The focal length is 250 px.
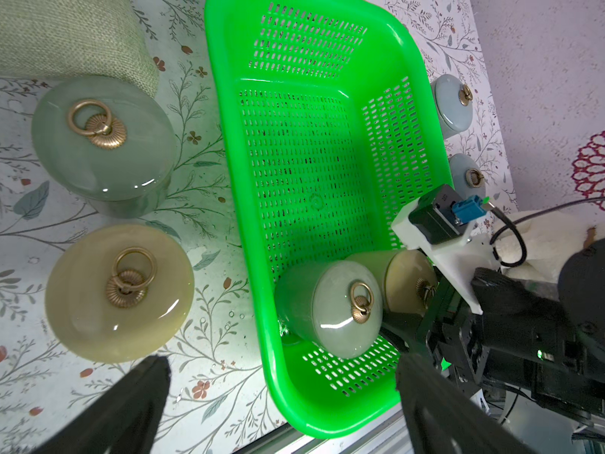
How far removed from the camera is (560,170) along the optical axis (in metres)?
0.585

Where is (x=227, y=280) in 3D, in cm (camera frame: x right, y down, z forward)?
(-7.9, 5.2, 26.4)

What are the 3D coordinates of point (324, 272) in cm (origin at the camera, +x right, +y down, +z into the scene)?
(1.8, 3.7, 22.2)

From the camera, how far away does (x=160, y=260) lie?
0.156m

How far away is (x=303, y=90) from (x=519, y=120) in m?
0.606

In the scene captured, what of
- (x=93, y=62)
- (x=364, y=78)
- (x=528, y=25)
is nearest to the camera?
(x=93, y=62)

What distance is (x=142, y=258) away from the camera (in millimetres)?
149

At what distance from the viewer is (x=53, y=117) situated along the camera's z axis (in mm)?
141

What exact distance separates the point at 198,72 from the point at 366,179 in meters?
0.247

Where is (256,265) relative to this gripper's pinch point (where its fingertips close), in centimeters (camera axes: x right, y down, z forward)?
(-2.9, -2.5, 8.2)

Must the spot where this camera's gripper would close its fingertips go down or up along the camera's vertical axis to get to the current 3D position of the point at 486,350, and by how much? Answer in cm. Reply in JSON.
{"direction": "down", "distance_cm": 4.1}

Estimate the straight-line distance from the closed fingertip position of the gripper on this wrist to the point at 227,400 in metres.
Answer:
0.204

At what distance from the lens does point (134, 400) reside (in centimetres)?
7.0

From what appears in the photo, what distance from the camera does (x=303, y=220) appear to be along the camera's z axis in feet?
1.024

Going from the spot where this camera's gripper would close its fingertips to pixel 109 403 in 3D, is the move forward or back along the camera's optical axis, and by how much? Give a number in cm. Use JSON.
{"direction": "back", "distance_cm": 3.0}

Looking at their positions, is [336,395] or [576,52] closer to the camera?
[336,395]

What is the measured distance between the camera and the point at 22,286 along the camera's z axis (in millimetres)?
187

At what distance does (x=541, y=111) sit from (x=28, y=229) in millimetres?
898

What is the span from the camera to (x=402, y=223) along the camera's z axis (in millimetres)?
209

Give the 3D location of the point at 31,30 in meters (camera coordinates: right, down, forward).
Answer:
(-0.166, -0.113, 0.147)

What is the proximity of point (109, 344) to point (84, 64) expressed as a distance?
176 mm

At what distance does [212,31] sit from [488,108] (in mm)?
607

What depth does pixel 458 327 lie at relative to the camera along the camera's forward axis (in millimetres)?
197

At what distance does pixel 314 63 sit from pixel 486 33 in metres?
0.630

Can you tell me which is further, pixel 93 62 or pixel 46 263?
pixel 46 263

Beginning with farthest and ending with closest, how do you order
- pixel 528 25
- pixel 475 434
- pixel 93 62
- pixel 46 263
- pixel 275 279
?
pixel 528 25 > pixel 275 279 > pixel 46 263 > pixel 93 62 > pixel 475 434
